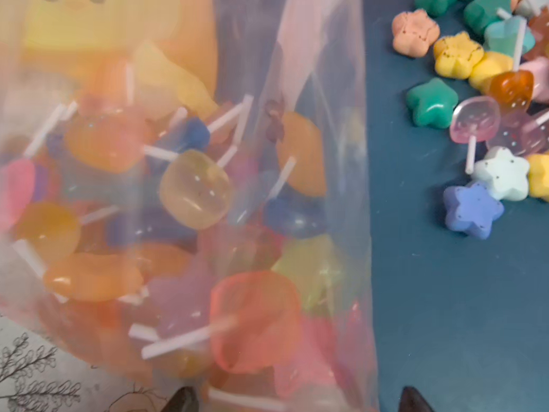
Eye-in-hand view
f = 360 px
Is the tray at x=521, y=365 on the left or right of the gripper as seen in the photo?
right
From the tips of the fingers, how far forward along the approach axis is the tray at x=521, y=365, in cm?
3.2
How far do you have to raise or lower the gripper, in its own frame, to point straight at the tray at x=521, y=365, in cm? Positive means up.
-2.7
